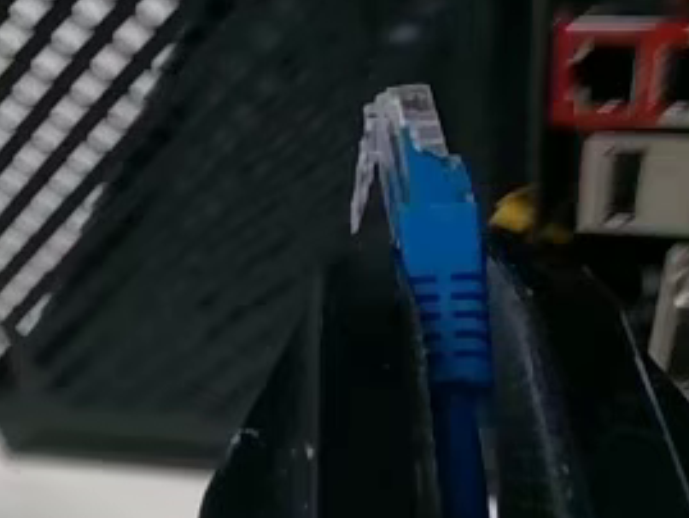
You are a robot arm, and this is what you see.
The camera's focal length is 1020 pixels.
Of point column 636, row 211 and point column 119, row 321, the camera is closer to point column 636, row 211.
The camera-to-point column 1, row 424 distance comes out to 9.8 inches.
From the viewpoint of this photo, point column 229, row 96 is 6.5 inches away.
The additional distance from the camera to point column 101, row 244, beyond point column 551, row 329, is 4.9 inches.
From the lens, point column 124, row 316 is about 8.4 inches away.
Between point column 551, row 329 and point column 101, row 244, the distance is 5.5 inches.
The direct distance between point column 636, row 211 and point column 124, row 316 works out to 4.2 inches.
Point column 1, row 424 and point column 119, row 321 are 2.2 inches apart.
